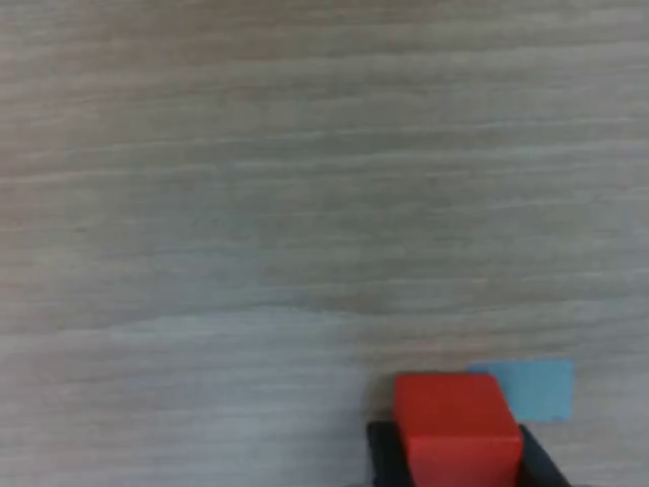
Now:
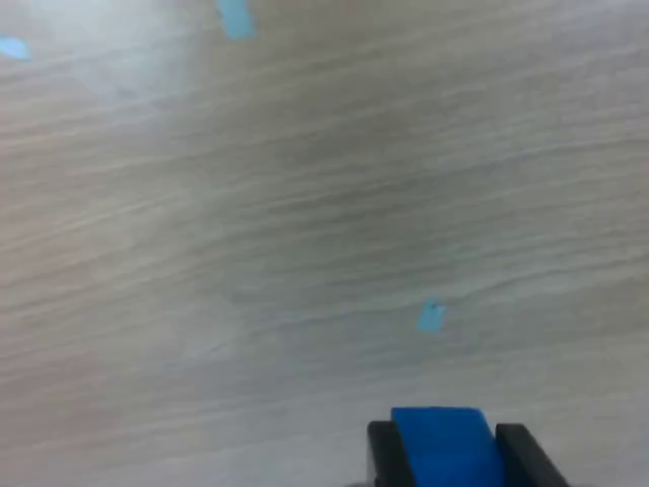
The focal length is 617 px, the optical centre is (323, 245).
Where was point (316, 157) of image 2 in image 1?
out of view
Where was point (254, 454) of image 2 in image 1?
[574, 165]
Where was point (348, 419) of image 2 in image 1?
out of view
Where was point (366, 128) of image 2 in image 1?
out of view
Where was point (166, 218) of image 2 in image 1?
out of view
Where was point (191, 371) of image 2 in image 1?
out of view
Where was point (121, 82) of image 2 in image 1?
out of view
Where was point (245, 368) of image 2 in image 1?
out of view
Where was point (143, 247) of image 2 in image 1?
out of view
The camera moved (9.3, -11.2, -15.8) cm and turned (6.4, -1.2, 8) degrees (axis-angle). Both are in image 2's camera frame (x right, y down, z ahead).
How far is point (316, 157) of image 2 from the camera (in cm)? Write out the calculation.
Match in image 1: out of view, so can't triangulate
Depth by eye: about 25.7 cm
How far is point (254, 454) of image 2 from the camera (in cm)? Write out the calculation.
Match in image 1: (574, 165)
Lens distortion: small
Corrected for the turn = (574, 165) rotated by (-6.4, 1.2, -8) degrees = (577, 199)
Shift in x = 577 - 254 = 323 px
Pixels from centre = 577 - 323 = 254 px
Depth = (focal length * move right - pixels from centre * move ahead) / shift = (617 * 9.3 - 254 * (-15.8)) / 323 = (5738.1 - (-4013.2)) / 323 = 9751.3 / 323 = 30.2 cm
